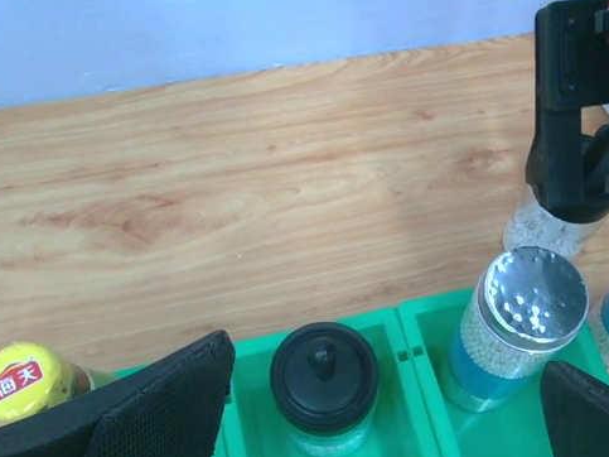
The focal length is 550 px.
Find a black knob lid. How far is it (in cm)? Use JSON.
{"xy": [323, 380], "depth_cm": 29.6}
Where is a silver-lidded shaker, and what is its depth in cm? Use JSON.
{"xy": [523, 320], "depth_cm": 27.9}
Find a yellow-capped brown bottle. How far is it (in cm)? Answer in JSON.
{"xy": [25, 383], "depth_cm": 21.2}
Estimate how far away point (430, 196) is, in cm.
48.9
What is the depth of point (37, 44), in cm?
45.7
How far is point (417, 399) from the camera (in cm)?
33.5
